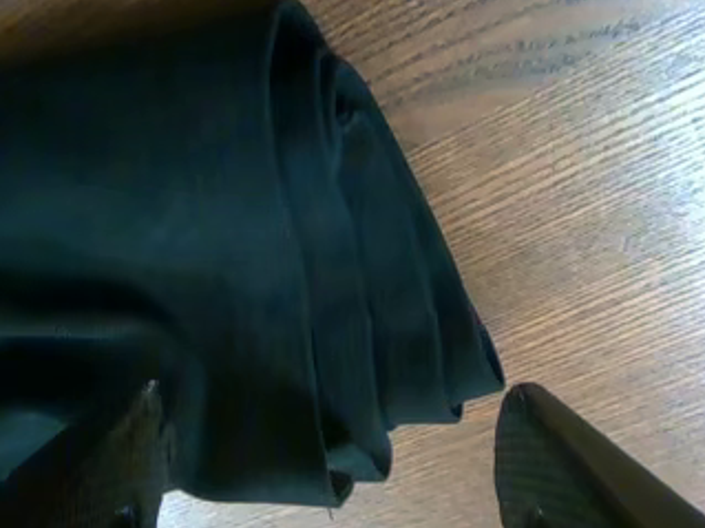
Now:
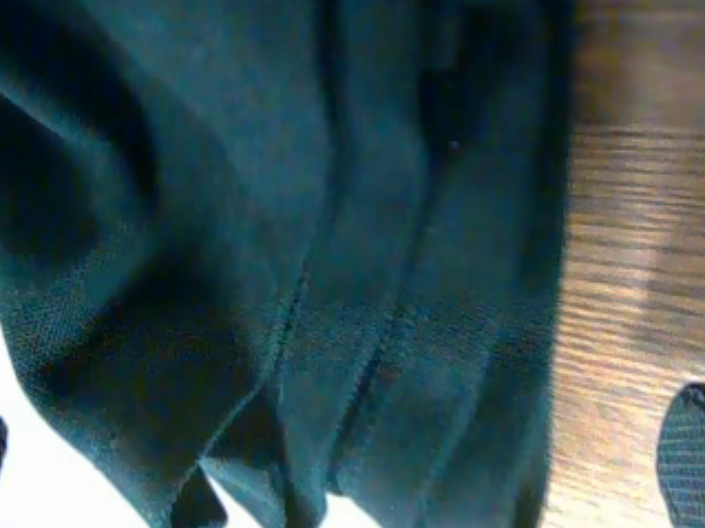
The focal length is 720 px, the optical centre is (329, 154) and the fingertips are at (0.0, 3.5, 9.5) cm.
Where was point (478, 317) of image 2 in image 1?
[413, 274]
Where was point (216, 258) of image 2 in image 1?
[248, 346]
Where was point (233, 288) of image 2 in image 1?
[269, 356]
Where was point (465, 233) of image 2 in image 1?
[383, 238]
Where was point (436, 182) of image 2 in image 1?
[358, 223]
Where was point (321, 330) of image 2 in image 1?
[337, 339]
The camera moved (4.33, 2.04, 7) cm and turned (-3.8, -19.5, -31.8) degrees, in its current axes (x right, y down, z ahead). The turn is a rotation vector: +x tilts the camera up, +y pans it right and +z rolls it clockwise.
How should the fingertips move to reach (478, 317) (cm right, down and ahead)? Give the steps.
In image 1: (413, 274)
Lens distortion: small
Corrected for the turn = (413, 274) rotated by (3.8, 19.5, 31.8) degrees = (594, 333)
Shift in x = 594 - 478 = 116 px
Pixels from centre = 594 - 329 = 265 px
Depth = (focal length * move right - pixels from centre * move ahead) / shift = (720 * 4.33 - 265 * 7) / 116 = (3117.6 - 1855) / 116 = 1262.6 / 116 = 10.9 cm
Right of the camera = (x - centre x) * depth / focal length = (478 - 329) * 10.9 / 720 = 2.3 cm
Down from the camera = (y - centre y) * depth / focal length = (317 - 154) * 10.9 / 720 = 2.5 cm
From the fingertips = (right, down, depth) - fingertips = (2.3, 2.5, 10.9) - (0.0, 3.5, 9.5) = (2.3, -1.0, 1.4) cm
Would closing now pinch that exact spot? no
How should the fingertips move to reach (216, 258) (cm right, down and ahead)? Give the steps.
In image 1: (248, 346)
Lens distortion: small
Corrected for the turn = (248, 346) rotated by (3.8, 19.5, 31.8) degrees = (407, 293)
Shift in x = 407 - 216 = 191 px
Pixels from centre = 407 - 329 = 78 px
Depth = (focal length * move right - pixels from centre * move ahead) / shift = (720 * 4.33 - 78 * 7) / 191 = (3117.6 - 546) / 191 = 2571.6 / 191 = 13.5 cm
Right of the camera = (x - centre x) * depth / focal length = (216 - 329) * 13.5 / 720 = -2.1 cm
Down from the camera = (y - centre y) * depth / focal length = (258 - 154) * 13.5 / 720 = 1.9 cm
From the fingertips = (right, down, depth) - fingertips = (-2.1, 1.9, 13.5) - (0.0, 3.5, 9.5) = (-2.1, -1.6, 4.0) cm
Would closing now pinch that exact spot? no
